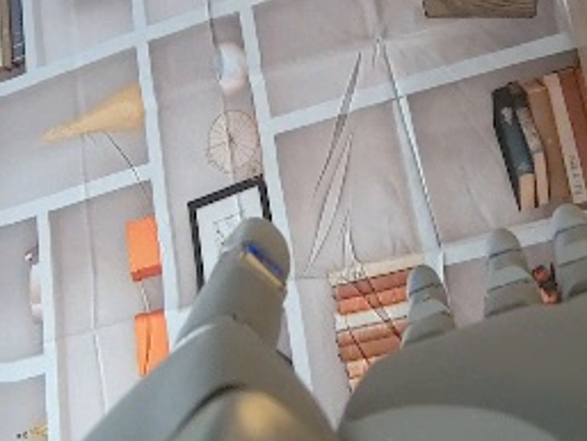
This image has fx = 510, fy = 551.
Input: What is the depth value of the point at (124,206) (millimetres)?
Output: 631
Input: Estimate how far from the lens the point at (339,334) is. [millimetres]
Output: 517
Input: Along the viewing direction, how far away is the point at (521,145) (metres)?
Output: 0.462
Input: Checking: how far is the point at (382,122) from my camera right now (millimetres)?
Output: 517
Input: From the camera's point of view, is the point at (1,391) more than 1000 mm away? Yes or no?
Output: No.
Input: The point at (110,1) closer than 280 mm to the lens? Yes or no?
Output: No.
